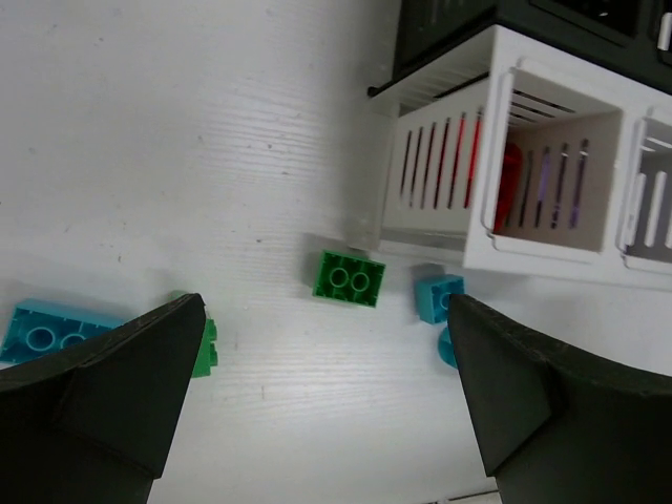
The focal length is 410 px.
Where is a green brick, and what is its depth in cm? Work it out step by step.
Location: (349, 278)
Edge pixels: (318, 272), (381, 286)
Size in pixels = sqrt((381 - 318)^2 + (286 - 272)^2) = 65 px
Physical size: about 4.5 cm
Depth = focal length * physical size / size in pixels = 410 * 4.5 / 65 = 28.4 cm
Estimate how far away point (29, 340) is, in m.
0.216
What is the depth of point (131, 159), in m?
0.244
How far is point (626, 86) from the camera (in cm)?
20.6
